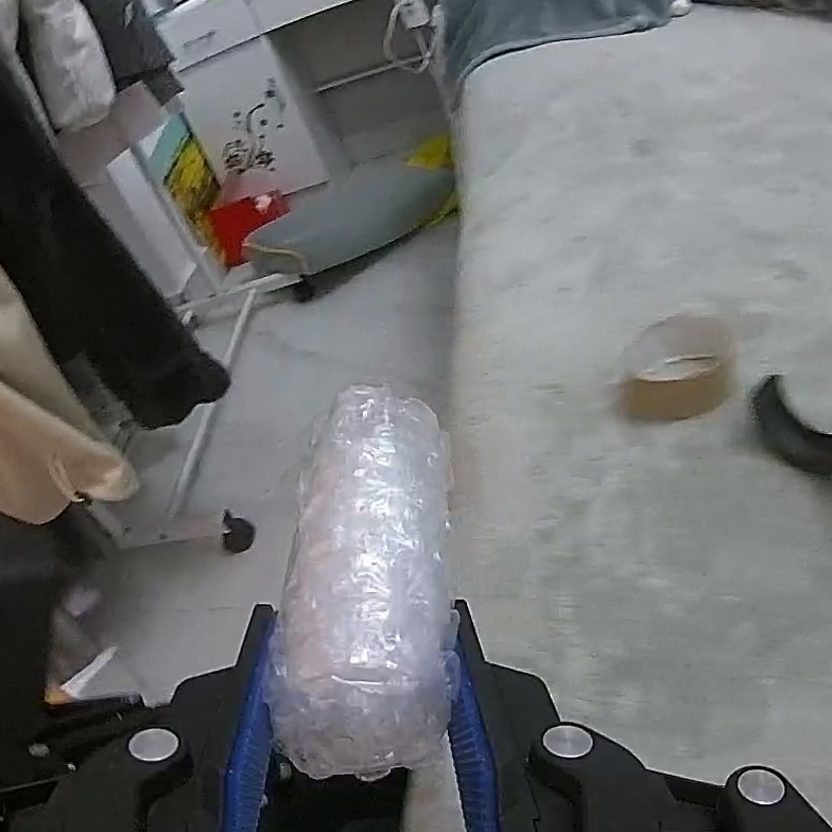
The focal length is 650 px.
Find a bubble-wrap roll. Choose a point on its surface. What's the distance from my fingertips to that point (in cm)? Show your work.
Where the fingertips would meet: at (365, 628), depth ≈ 12.9 cm
Bubble-wrap roll: at (358, 686), depth ≈ 8.8 cm
Ahead = object depth - fingertip depth = 8.8 - 12.9 = -4.1 cm
Right of the fingertips ≈ -0.1 cm
Down from the fingertips ≈ -0.3 cm
Straight-line distance = sqrt(ahead^2 + right^2 + down^2) = sqrt((-4.1)^2 + (-0.1)^2 + (-0.3)^2) = 4.1 cm
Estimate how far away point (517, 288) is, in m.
0.38
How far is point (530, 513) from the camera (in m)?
0.26
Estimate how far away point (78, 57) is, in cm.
79.8
